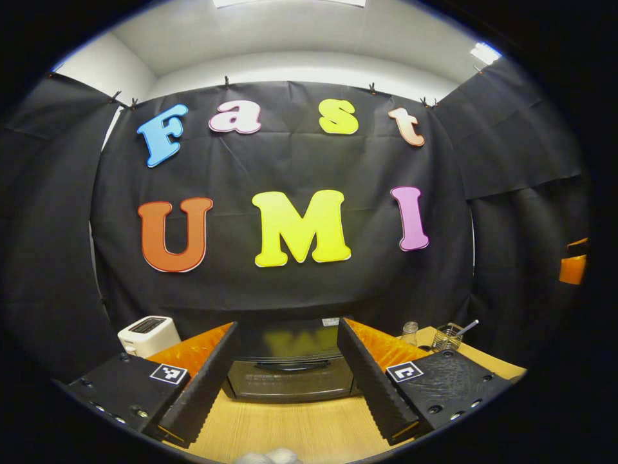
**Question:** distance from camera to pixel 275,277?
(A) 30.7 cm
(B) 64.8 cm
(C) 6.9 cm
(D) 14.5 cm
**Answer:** (B) 64.8 cm

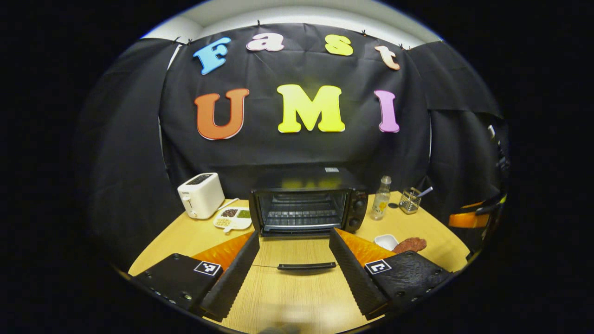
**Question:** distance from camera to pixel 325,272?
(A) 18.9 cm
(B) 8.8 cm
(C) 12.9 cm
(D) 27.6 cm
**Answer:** (D) 27.6 cm

